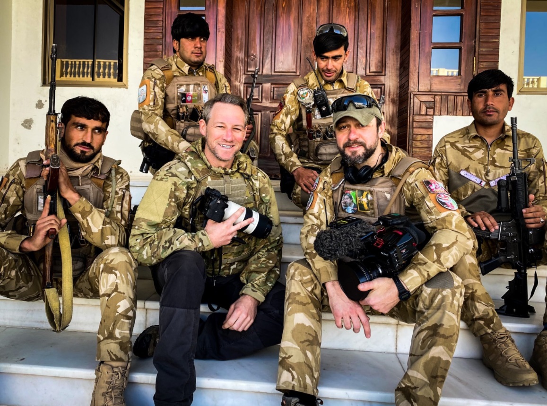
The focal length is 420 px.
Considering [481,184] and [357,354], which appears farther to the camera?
[481,184]

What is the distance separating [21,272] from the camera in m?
2.13

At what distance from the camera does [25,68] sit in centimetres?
462

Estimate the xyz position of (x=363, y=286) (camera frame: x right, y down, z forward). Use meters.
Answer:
(0.36, 0.33, 1.66)

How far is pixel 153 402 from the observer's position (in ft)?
6.18

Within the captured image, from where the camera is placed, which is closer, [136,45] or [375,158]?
[375,158]

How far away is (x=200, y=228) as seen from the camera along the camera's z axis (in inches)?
84.2

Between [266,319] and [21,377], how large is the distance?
116 cm

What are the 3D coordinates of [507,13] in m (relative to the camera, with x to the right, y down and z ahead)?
(2.35, -1.89, 4.16)

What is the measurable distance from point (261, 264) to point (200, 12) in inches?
129

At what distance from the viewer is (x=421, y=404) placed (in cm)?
157

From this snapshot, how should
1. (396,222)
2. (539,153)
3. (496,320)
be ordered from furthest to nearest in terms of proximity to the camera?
(539,153), (496,320), (396,222)

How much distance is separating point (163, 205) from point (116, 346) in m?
0.66

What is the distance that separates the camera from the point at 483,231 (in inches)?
96.7

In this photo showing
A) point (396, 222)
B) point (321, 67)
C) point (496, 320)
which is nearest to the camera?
point (396, 222)

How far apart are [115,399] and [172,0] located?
4001 mm

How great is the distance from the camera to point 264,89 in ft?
15.1

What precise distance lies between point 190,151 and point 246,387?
1202 mm

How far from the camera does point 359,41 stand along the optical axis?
446cm

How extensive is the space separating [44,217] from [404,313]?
1751mm

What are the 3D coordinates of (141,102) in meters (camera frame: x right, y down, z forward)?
(-0.98, -0.75, 3.09)

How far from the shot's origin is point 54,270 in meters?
2.22

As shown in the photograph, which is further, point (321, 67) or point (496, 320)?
point (321, 67)
